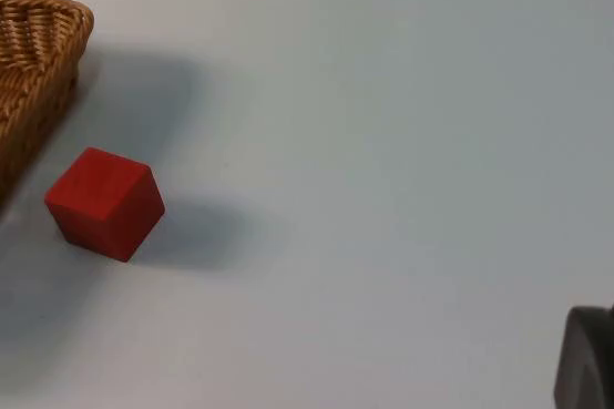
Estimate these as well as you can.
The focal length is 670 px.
<question>If the photo were rotated 360 degrees, which side would the cube seen at x=104, y=204 end up on, right or left?</question>
<answer>Left.</answer>
<question>With the camera turning rightward, would whatever is at the centre of the current view leave the shot earlier or later than the basket seen at x=45, y=30?</question>
<answer>Later.</answer>
